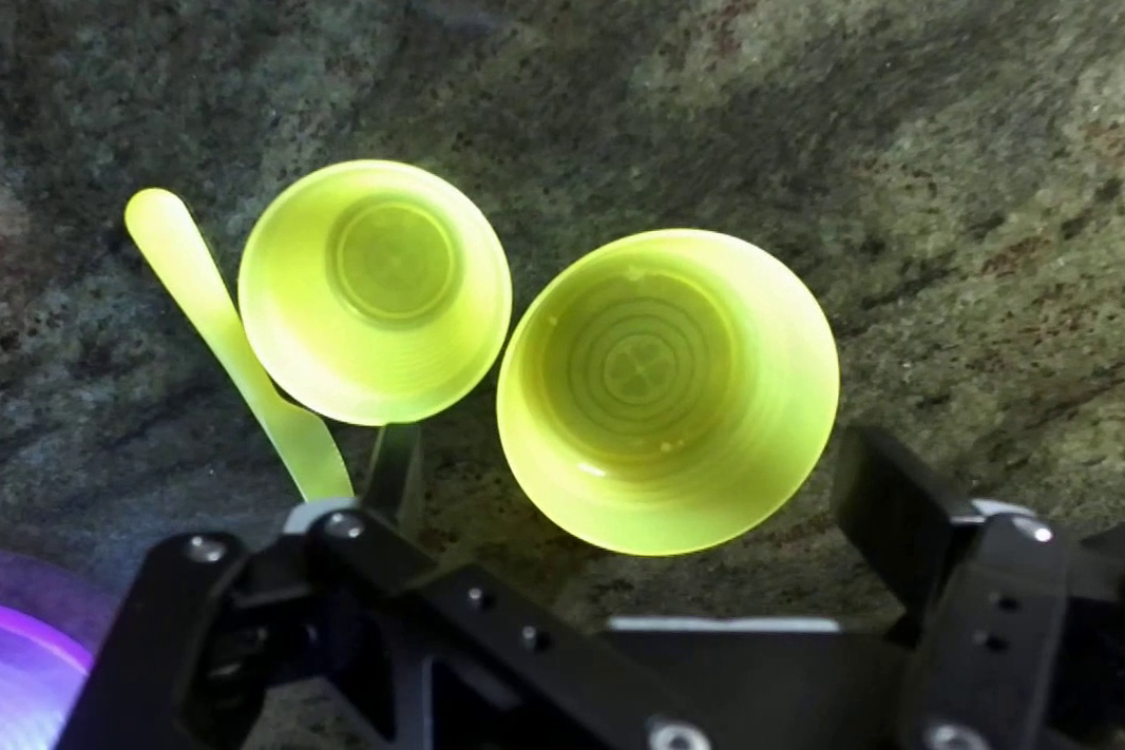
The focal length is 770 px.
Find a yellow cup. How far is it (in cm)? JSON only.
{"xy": [669, 382], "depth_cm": 31.4}
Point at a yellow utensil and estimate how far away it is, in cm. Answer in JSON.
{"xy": [158, 218], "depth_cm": 29.0}
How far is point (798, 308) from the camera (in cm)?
26.6
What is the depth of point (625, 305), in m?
0.305
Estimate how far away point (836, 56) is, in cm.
28.6
